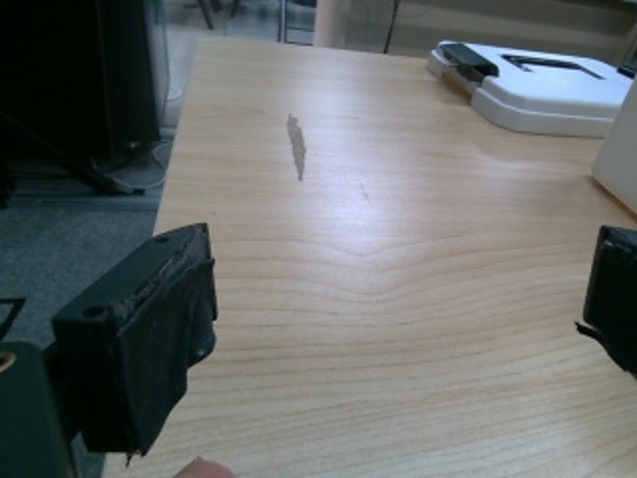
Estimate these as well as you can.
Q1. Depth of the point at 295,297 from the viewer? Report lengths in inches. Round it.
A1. 7 inches.

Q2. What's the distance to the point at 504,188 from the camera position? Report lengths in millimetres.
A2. 267 millimetres.

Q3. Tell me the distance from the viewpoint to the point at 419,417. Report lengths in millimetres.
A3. 135 millimetres.

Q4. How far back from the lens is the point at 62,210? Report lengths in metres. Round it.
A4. 1.16 metres.

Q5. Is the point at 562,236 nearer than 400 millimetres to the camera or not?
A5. Yes.

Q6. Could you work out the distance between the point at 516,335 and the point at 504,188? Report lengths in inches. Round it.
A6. 5 inches.

